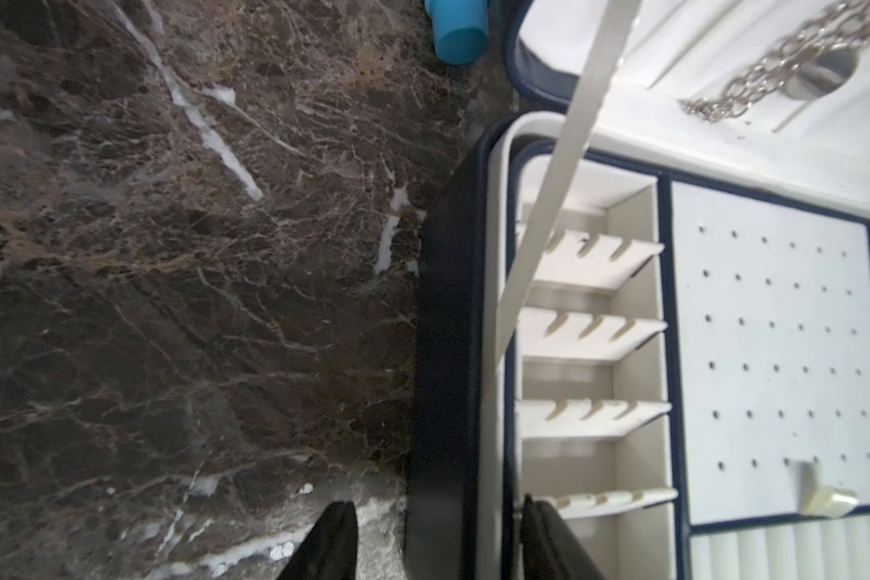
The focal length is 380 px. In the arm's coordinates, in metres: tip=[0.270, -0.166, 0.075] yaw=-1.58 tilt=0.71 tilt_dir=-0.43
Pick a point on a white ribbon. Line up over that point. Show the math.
White ribbon: pixel (562, 181)
Where the gripper would land: (387, 462)
Gap right in the image ~ 0.015 m
Gap up in the image ~ 0.071 m
Image right, in the arm's axes = (cos(yaw), sin(yaw)) = (cos(-1.58), sin(-1.58)) = (-0.009, -1.000)
Image up, in the arm's axes = (-sin(yaw), cos(yaw)) = (1.000, -0.009)
Move = gap right * image right + gap up * image up = 0.015 * (-0.009, -1.000) + 0.071 * (1.000, -0.009) = (0.071, -0.016) m
Target = tip + move = (0.270, -0.166) + (0.071, -0.016) = (0.341, -0.182) m
Distance to move = sqrt(0.071**2 + (-0.016)**2) = 0.073 m
Lined up before moving (within 0.02 m)? 0.073 >= 0.02, so no
